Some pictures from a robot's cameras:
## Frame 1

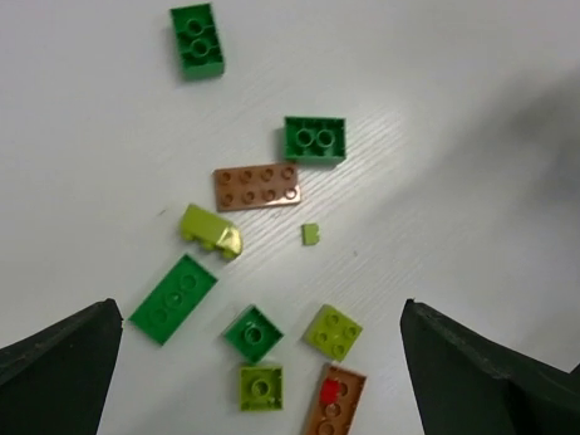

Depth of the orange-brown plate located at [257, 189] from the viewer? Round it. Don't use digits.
thirty-seven centimetres
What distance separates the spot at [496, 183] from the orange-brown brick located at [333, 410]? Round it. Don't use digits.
twenty-three centimetres
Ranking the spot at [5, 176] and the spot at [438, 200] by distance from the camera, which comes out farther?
the spot at [438, 200]
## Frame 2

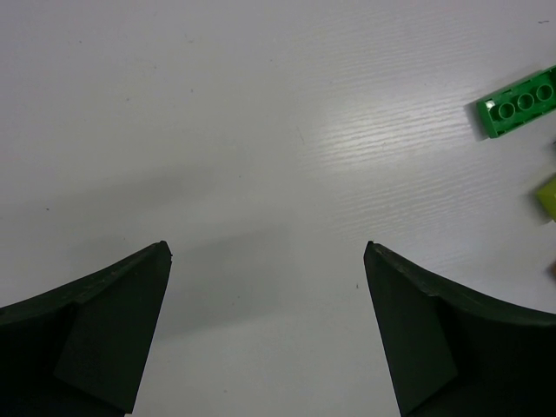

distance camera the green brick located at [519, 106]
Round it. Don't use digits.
twenty-six centimetres
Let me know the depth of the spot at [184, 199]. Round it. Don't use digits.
twenty-seven centimetres
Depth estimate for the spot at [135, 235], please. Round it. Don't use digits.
twenty-eight centimetres
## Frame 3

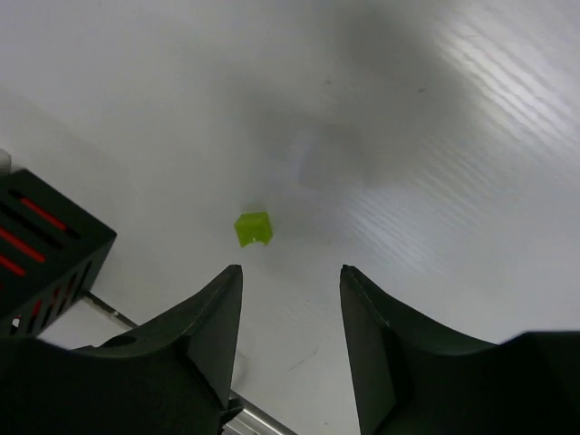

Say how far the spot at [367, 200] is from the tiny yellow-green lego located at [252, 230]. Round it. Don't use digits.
seven centimetres
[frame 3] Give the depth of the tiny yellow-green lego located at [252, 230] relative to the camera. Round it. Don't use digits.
twenty centimetres
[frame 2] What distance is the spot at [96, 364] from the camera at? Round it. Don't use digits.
nine centimetres
